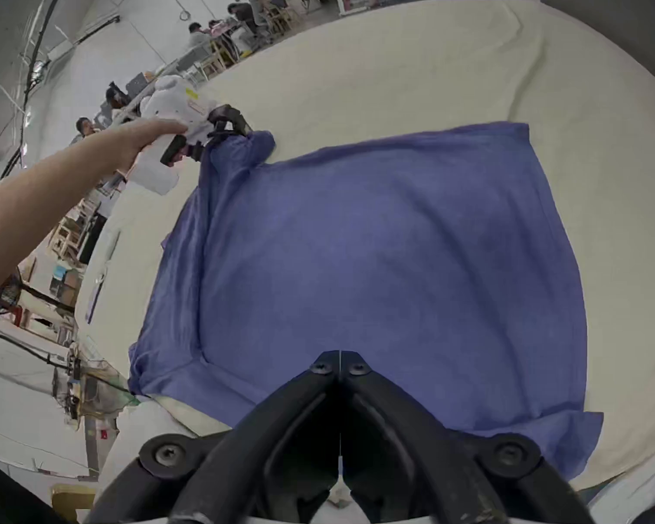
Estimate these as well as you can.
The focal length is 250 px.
Guess how far point column 391, row 273 is from the lens. Give it in cm.
approx. 21.5 centimetres
Let me know how far beyond point column 424, row 263 point column 205, row 160 sits along the viewing direction. Give it in cm.
approx. 17.7 centimetres
please estimate depth for point column 530, row 243
Give it in cm.
approx. 16.7 centimetres
